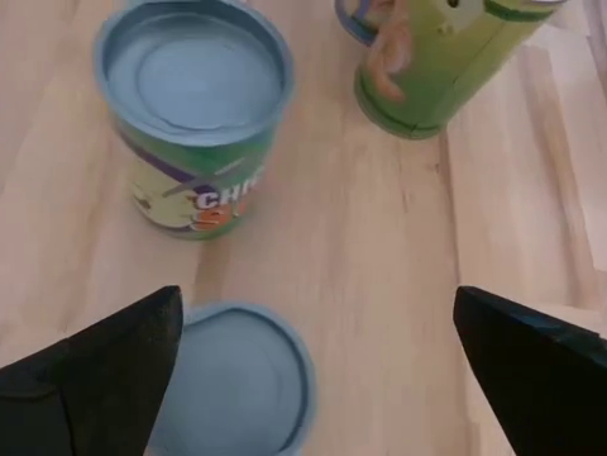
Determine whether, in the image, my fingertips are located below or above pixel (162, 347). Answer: Above.
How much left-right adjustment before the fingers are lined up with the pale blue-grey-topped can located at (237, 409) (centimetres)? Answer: Left by 2.8 centimetres.
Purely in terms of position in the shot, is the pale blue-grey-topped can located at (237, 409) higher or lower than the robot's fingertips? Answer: Lower.
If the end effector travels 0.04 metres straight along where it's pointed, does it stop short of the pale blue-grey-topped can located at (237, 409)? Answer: No.
